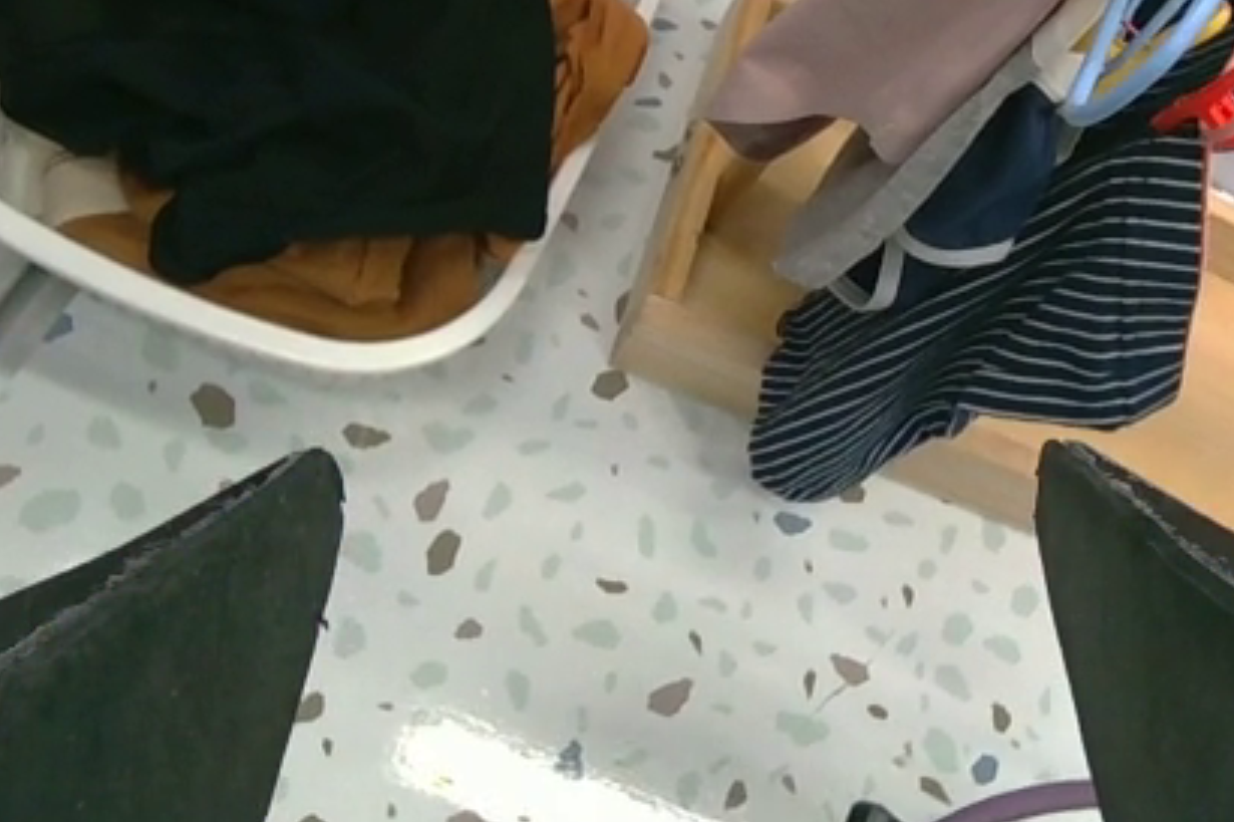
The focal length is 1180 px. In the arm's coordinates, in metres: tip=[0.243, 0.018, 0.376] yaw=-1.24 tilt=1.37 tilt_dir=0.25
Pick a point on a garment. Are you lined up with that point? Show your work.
Garment: pixel (299, 37)
Going straight down, the gripper lands at: (358, 772)
Offset right in the image ≈ -0.073 m
Offset up in the image ≈ 0.232 m
Image right, in the arm's axes = (cos(yaw), sin(yaw)) = (cos(-1.24), sin(-1.24)) = (0.325, -0.946)
Image up, in the arm's axes = (-sin(yaw), cos(yaw)) = (0.946, 0.325)
Move = offset right × image right + offset up × image up = -0.073 × (0.325, -0.946) + 0.232 × (0.946, 0.325) = (0.196, 0.144) m
Goal = tip + move = (0.243, 0.018) + (0.196, 0.144) = (0.439, 0.162) m
Length of the move = √(0.196² + 0.144²) = 0.243 m
Lined up (within 0.02 m)? 0.243 ≥ 0.02, so no
